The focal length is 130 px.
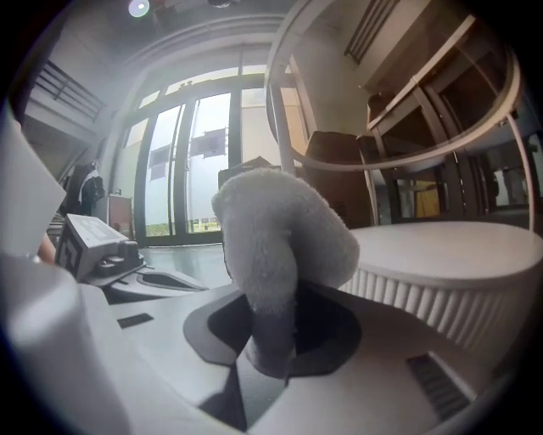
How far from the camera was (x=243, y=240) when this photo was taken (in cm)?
7.4

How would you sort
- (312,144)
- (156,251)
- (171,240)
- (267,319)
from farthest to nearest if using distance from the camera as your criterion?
(171,240)
(156,251)
(312,144)
(267,319)

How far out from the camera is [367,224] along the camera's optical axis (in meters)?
0.563

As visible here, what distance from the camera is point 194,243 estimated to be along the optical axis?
1.524 m

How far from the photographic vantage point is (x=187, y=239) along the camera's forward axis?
1514 mm

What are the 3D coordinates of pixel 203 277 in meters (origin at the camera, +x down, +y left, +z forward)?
(0.313, 0.370, 0.591)

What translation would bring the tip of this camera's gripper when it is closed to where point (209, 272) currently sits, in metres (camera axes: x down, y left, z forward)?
(0.257, 0.360, 0.549)

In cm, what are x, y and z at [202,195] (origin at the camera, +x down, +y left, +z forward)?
(-28.7, 93.2, 154.3)

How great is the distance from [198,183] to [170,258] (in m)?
1.025

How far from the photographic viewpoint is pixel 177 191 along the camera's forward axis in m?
1.502

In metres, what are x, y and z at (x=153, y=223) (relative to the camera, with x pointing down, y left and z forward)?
(0.077, 1.744, 1.472)

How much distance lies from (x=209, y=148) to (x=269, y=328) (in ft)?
6.630

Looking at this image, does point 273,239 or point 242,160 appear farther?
point 242,160

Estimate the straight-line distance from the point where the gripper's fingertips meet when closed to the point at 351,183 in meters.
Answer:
0.640

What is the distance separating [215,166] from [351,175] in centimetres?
159.2

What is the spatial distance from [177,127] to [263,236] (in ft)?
8.355

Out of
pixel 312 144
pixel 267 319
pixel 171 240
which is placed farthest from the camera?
pixel 171 240

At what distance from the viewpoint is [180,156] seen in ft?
4.953

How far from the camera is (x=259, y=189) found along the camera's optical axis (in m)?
0.078

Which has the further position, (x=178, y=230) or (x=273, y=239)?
(x=178, y=230)

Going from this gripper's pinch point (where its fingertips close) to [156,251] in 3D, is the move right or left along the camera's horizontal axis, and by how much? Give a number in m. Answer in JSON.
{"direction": "left", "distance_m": 1.427}

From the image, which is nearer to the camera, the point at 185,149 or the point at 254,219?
the point at 254,219

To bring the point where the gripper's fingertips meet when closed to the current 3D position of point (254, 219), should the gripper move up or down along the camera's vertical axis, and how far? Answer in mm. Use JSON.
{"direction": "up", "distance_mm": 52}

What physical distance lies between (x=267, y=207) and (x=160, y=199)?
2.164m

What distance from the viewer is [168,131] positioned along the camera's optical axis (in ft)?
4.953

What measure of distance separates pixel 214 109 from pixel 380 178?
2377 mm

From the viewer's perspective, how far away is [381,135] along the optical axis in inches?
20.95
